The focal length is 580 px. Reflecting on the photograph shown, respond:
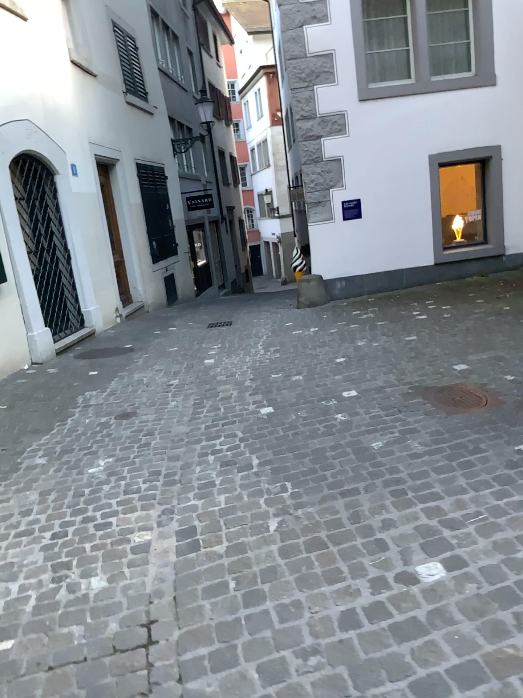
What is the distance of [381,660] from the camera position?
1.66 metres

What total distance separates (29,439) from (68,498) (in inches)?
47.0

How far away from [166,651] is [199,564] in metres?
0.46

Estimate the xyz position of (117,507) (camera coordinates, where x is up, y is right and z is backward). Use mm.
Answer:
(-823, -711, -2889)

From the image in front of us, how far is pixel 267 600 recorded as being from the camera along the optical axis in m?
2.02

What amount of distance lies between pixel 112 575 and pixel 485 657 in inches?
55.5

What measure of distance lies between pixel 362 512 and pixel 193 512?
0.80 metres

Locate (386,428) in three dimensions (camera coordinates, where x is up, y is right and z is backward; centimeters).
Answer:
(-49, 72, -331)

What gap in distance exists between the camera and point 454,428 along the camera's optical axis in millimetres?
3139

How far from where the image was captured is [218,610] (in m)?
2.02

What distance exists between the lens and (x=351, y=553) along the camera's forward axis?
220 cm

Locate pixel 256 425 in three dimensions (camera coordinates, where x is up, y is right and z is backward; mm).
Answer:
(-541, -27, -3748)

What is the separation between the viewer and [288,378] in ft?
15.3

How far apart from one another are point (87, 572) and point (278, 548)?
78cm

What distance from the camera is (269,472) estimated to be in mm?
3039

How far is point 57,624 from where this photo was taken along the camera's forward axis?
2057 mm

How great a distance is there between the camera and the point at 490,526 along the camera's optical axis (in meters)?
2.19

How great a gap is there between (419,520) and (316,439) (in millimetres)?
1081
